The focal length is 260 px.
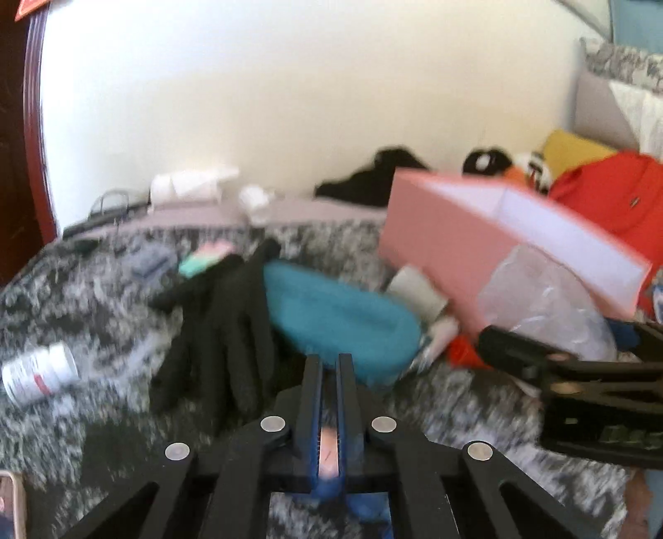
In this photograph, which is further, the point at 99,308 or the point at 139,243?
the point at 139,243

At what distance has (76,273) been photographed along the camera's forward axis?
0.341 metres

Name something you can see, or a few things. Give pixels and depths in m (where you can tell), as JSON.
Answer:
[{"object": "teal case", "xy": [340, 319], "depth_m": 0.214}, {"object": "pink box", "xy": [456, 245], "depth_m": 0.315}, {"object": "red scrap", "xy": [463, 353], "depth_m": 0.271}, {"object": "grey cup", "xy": [419, 290], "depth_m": 0.306}, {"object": "blue doll", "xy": [329, 452]}, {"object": "clear tray", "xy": [543, 302]}]

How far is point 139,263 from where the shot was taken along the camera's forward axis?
0.340 m

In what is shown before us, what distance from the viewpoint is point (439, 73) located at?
60.4 centimetres

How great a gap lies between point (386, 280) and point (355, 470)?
338 millimetres

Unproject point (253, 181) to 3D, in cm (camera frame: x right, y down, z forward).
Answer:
(-19.0, -24.5, 69.0)

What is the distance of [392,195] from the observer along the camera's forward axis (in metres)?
0.395

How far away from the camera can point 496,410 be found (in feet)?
0.730

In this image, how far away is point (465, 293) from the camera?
1.032 feet

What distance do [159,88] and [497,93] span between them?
90.6 centimetres

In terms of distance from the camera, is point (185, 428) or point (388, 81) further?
point (388, 81)

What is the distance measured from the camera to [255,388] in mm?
196

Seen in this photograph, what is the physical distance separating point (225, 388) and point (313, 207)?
461 millimetres

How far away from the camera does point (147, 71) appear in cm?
47.7

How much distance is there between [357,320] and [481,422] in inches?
5.70

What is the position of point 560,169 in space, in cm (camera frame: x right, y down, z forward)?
(70.6, -34.4, 67.1)

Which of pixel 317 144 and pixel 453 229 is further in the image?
pixel 317 144
